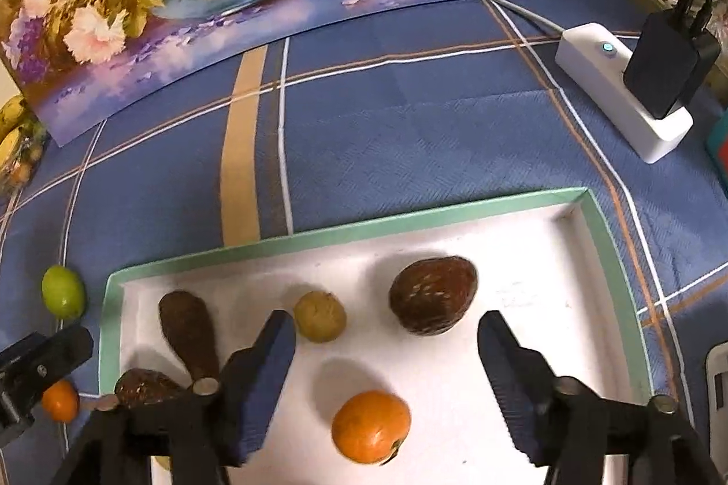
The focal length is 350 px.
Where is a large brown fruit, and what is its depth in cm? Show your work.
Pixel: (433, 294)
Edge pixels: (389, 300), (476, 292)
Size in pixels = √((476 - 389)² + (300 - 292)²) = 87 px
Real size ≈ 3.8 cm
Distance from the camera = focal length · real size / size in pixels = 350 · 3.8 / 87 = 15.3 cm
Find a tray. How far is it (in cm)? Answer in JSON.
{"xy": [611, 257], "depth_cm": 14.3}
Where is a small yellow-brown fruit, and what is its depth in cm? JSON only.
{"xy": [319, 316], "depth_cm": 15.5}
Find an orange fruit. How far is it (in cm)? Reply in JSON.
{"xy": [371, 427], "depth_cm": 12.2}
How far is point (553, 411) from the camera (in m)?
0.062
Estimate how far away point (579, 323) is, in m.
0.155
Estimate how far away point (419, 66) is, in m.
0.241
